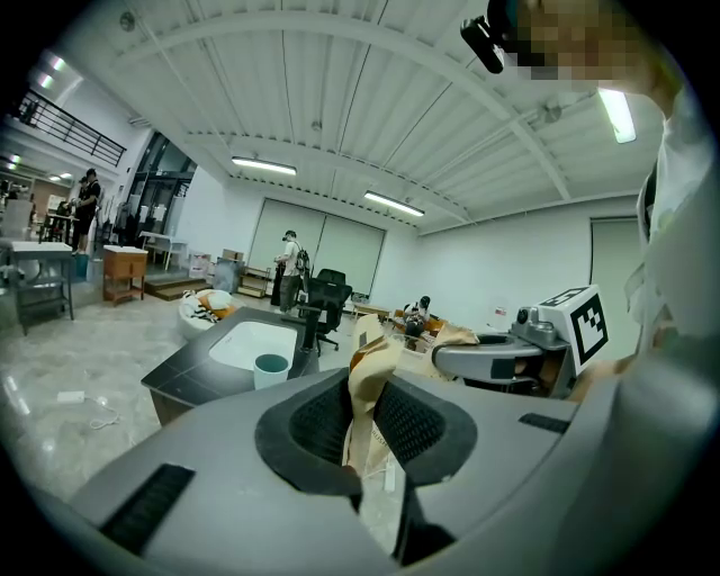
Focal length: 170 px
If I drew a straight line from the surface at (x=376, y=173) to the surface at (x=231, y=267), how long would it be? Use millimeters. About 3821 millimeters.
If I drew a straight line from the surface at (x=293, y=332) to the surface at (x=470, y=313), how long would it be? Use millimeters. About 3163 millimeters.
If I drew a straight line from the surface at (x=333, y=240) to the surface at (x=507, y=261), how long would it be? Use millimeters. About 4133 millimeters.
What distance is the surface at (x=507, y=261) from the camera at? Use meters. About 2.328 meters.
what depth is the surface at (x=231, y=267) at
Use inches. Approximately 139.0 inches.
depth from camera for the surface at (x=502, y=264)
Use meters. Close to 2.424 meters.
